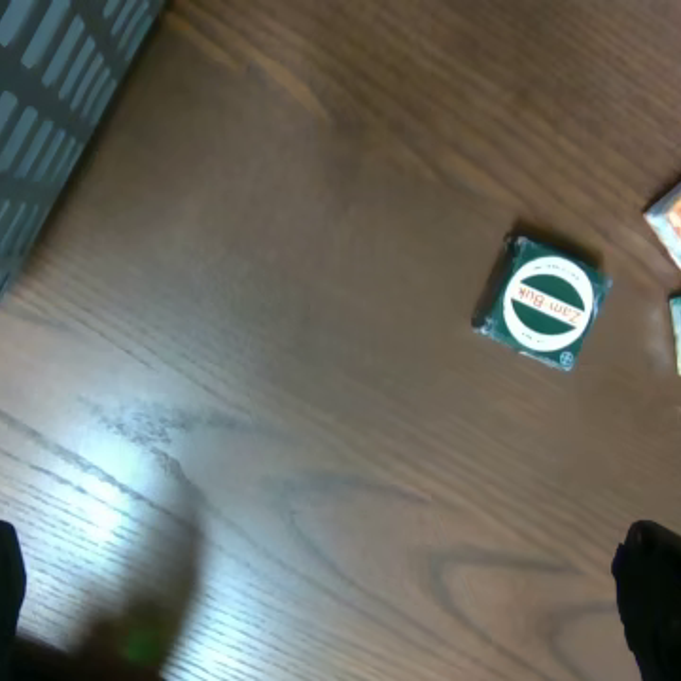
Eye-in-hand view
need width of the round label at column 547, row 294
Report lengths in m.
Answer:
About 0.054m
